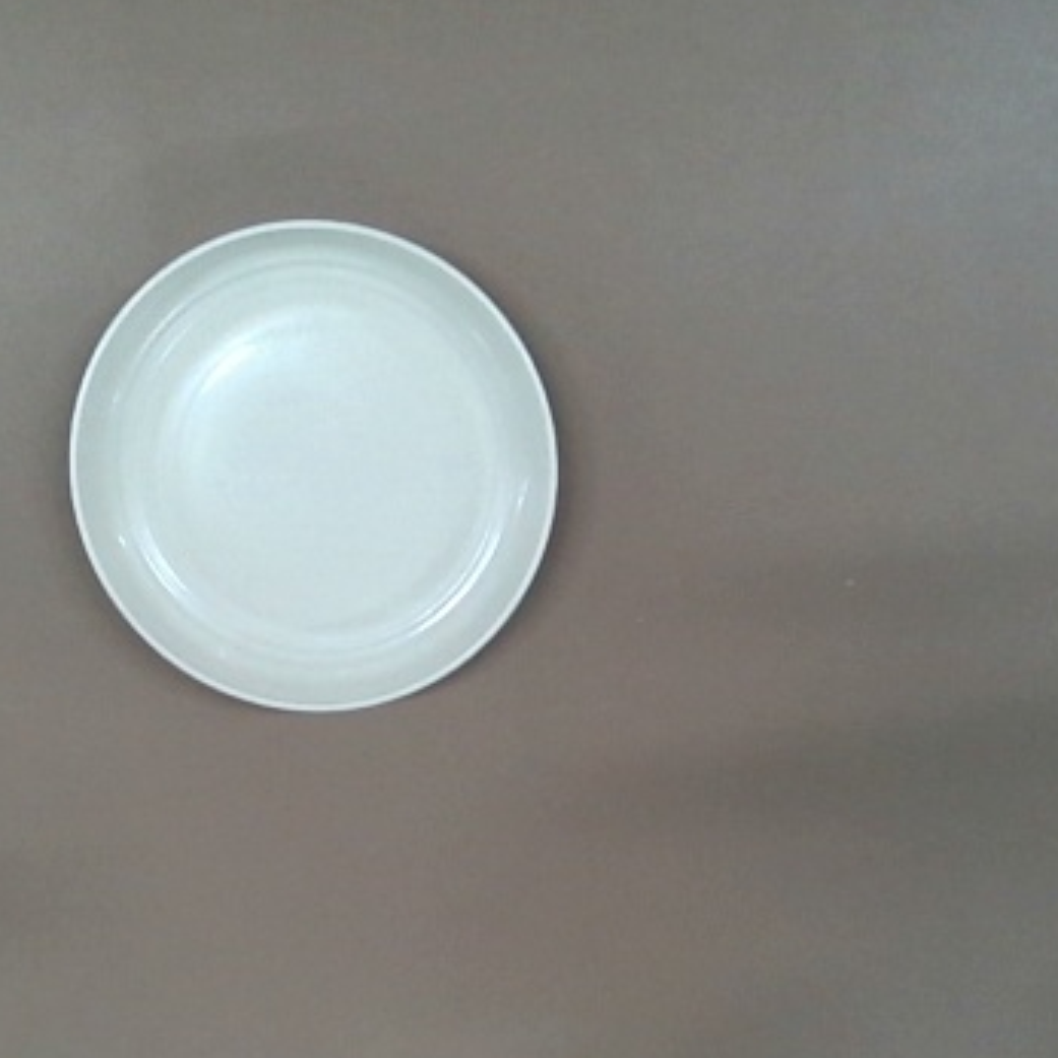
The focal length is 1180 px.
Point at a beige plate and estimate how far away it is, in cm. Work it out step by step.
Location: (318, 468)
Endpoints: (203, 244), (424, 686)
Apparent span = sqrt((424 - 203)^2 + (686 - 244)^2) = 494 px
Actual span ≈ 19.9 cm
Depth = focal length * actual span / apparent span = 1180 * 19.9 / 494 = 47.5 cm
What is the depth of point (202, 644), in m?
0.512
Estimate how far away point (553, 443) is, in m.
0.478
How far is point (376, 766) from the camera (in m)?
0.542
